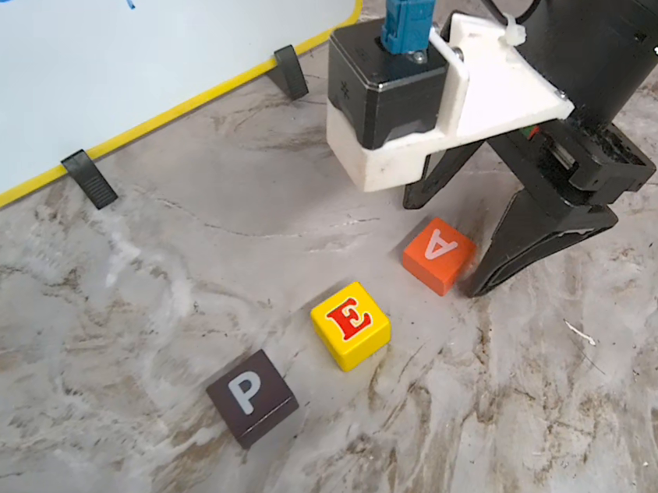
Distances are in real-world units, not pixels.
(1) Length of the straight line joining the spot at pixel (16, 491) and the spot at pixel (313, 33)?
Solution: 29.0 cm
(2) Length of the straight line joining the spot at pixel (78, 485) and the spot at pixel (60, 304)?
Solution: 9.1 cm
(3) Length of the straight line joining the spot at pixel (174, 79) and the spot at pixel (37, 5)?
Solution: 7.1 cm
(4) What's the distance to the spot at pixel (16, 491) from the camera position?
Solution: 25.5 cm
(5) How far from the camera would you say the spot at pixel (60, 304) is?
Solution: 30.3 cm
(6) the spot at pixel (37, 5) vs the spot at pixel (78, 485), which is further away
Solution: the spot at pixel (37, 5)
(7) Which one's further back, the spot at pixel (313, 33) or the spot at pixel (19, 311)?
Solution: the spot at pixel (313, 33)
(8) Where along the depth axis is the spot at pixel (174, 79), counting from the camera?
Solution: 34.0 cm
